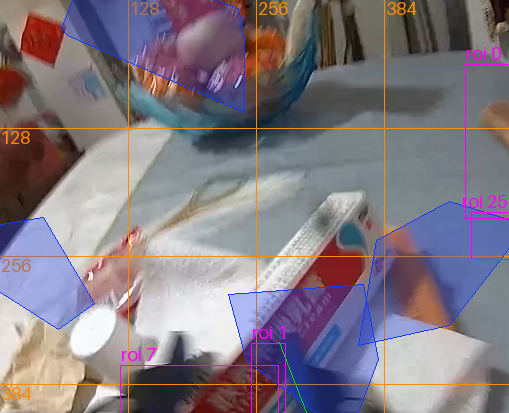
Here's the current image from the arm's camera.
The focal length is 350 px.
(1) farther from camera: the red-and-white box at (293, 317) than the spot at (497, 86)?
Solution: no
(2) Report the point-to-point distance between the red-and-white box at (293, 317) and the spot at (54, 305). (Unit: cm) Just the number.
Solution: 24
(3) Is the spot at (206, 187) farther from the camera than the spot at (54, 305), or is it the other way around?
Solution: spot at (206, 187)
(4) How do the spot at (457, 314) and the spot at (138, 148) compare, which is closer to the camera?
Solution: spot at (457, 314)
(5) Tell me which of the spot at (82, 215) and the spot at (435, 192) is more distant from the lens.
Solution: spot at (82, 215)
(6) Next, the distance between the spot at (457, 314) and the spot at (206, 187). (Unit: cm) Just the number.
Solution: 24
